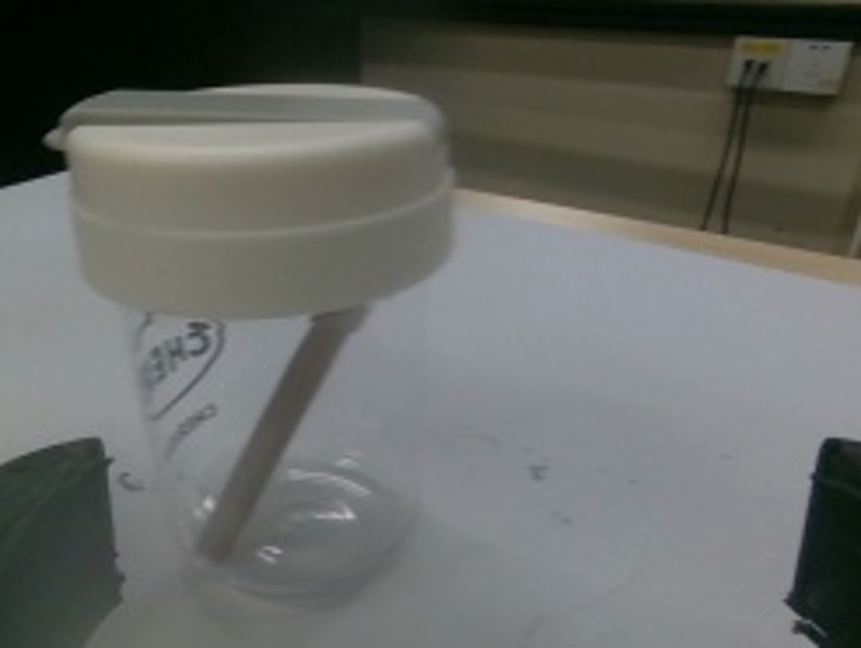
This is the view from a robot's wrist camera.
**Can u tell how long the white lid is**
about 7.4 centimetres

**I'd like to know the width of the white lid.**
about 3.4 centimetres

